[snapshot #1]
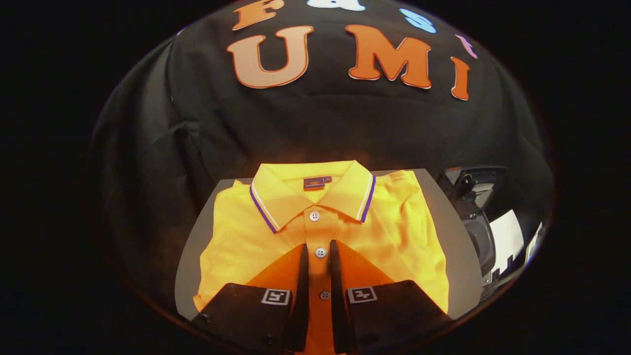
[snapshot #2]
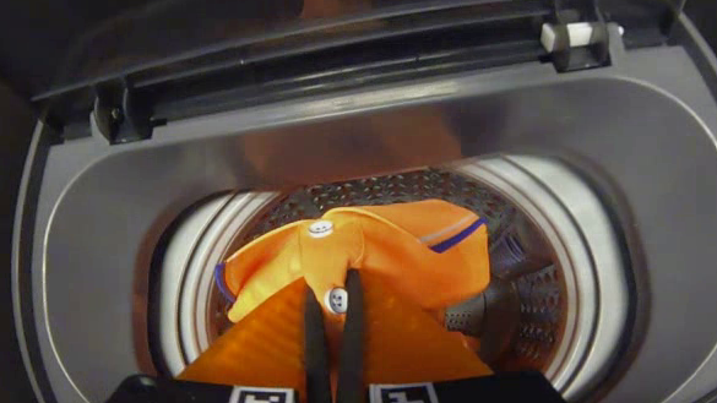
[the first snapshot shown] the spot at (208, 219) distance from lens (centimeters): 20.6
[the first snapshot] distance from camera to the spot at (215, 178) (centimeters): 81.0
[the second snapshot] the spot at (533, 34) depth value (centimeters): 15.3
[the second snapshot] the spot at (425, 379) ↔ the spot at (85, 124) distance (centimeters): 21.6
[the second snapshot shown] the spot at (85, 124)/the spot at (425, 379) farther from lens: spot at (85, 124)
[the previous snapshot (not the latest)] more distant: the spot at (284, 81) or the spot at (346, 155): spot at (346, 155)
